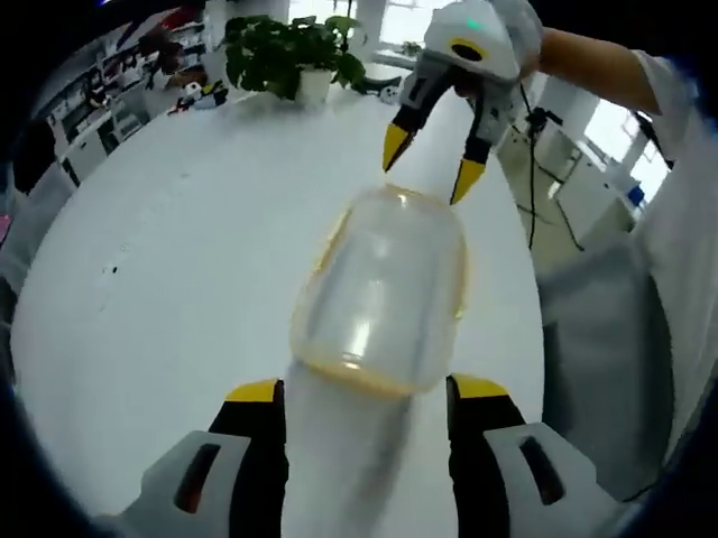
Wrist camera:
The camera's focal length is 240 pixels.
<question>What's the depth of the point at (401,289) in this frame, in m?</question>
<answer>It's roughly 0.251 m from the lens.</answer>
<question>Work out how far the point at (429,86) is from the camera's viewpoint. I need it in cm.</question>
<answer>Somewhere near 16.2 cm.</answer>
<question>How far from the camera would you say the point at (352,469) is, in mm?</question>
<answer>Its depth is about 149 mm.</answer>
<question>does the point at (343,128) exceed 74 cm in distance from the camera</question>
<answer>No.</answer>
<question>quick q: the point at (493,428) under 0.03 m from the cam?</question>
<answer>No.</answer>
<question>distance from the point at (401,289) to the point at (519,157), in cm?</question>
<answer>Close to 363.4 cm.</answer>
